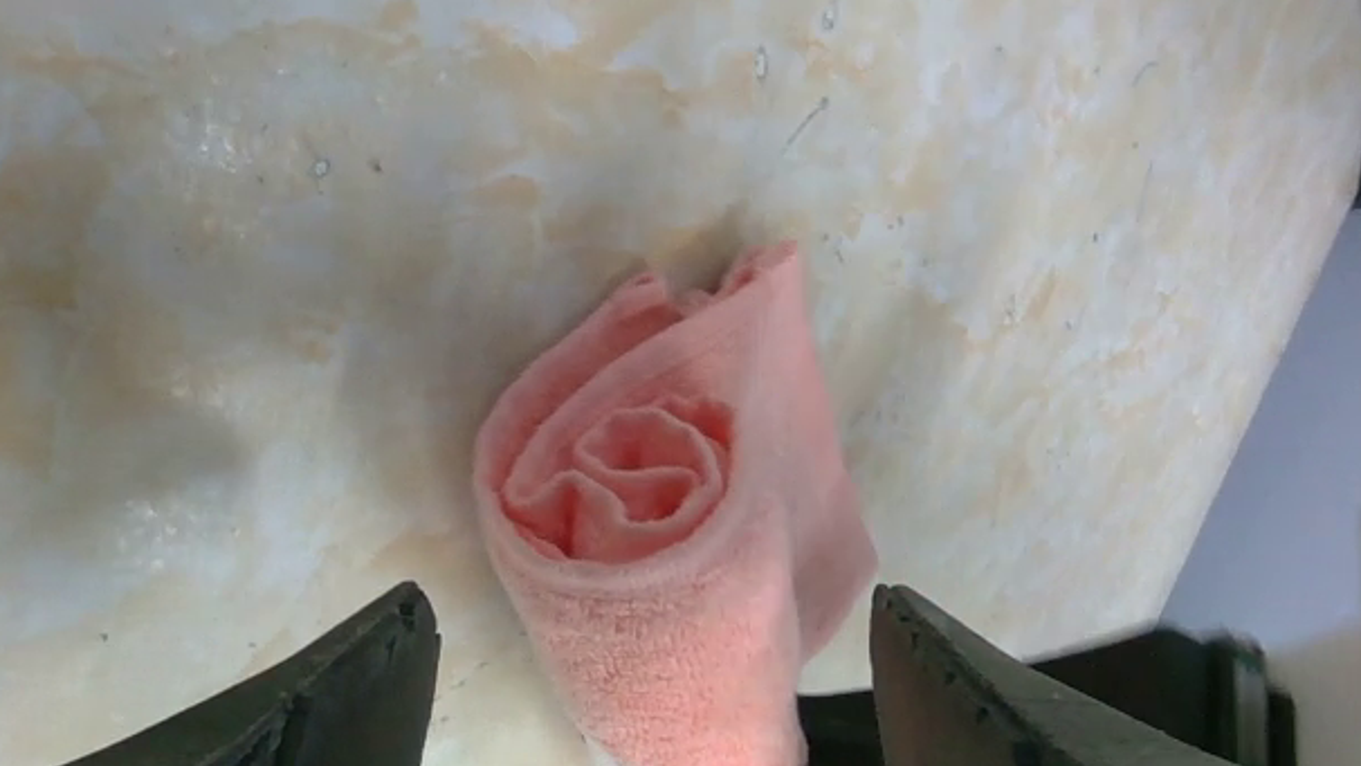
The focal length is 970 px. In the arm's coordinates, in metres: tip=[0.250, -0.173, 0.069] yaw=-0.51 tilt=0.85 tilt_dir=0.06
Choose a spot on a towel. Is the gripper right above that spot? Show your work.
Towel: pixel (679, 544)
Where the gripper would land: (508, 524)
Gap right in the picture ≈ 0.019 m
Gap up in the picture ≈ -0.001 m
Picture right, in the arm's axes = (cos(yaw), sin(yaw)) = (cos(-0.51), sin(-0.51)) = (0.873, -0.488)
Picture up, in the arm's axes = (-sin(yaw), cos(yaw)) = (0.488, 0.873)
Move = gap right × picture right + gap up × picture up = 0.019 × (0.873, -0.488) + (-0.001) × (0.488, 0.873) = (0.016, -0.010) m
Target = tip + move = (0.250, -0.173) + (0.016, -0.010) = (0.266, -0.183) m
Distance to move = √(0.016² + (-0.010)²) = 0.019 m
Lined up (within 0.02 m)? 0.019 < 0.02, so yes
